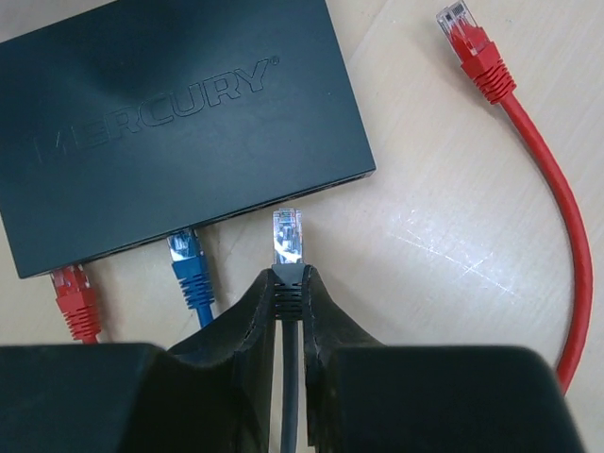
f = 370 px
Q: Guess how far the surface at (282, 124) is from the lens.
A. 15.1 centimeters
B. 8.5 centimeters
A: A
Q: Say the depth of the surface at (504, 295).
A. 17.0 centimeters
B. 9.6 centimeters
A: A
Q: please estimate depth for the surface at (448, 272)
A. 6.0 centimeters
B. 3.5 centimeters
C. 10.1 centimeters
D. 17.1 centimeters
A: D
Q: Estimate how far the surface at (448, 272) lies from the surface at (504, 295) in the physical scene.
A. 2.7 centimeters
B. 1.0 centimeters
C. 1.7 centimeters
A: A
Q: Where along the depth axis is the surface at (341, 159), counting from the camera?
A. 7.9 centimeters
B. 15.0 centimeters
A: B
